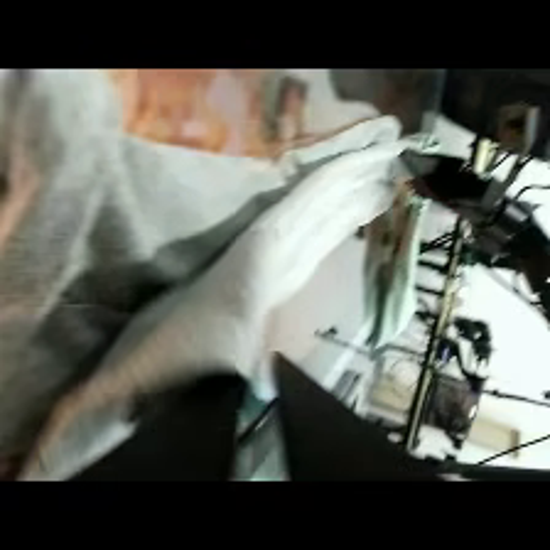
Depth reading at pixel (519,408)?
4.828 m.
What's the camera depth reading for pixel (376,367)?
1.221 m.
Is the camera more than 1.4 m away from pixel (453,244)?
Yes.
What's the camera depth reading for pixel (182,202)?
0.297 m.
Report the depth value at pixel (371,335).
1.045 m.
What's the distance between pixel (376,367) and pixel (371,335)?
0.199 m.
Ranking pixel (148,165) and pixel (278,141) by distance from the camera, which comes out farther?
Pixel (278,141).
